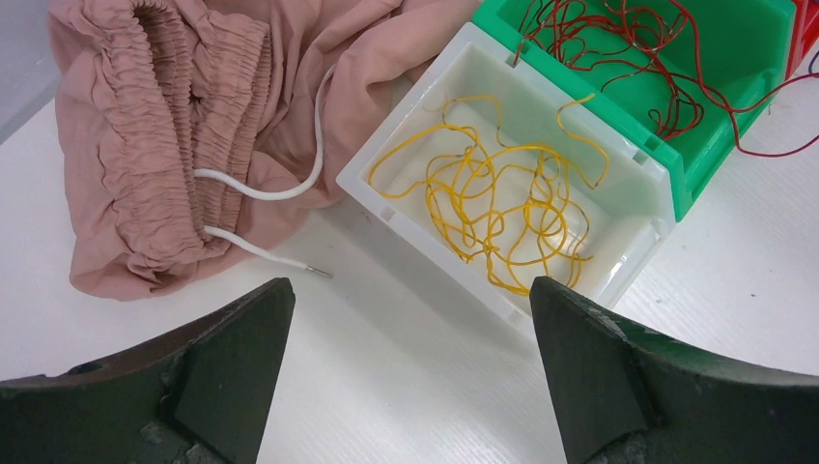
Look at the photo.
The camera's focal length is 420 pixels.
L/R of the white drawstring @ (200, 173) w.r.t. gripper: Left.
sideways alignment to the white bin @ (627, 207): Right 14.1 cm.
the pink garment @ (185, 96) sideways correction: Left 13.2 cm.
TCP to the pink garment @ (185, 96) along tool axis: 13.6 cm.
the white bin @ (627, 207) offset from fingertips along pointing direction: 10.4 cm.
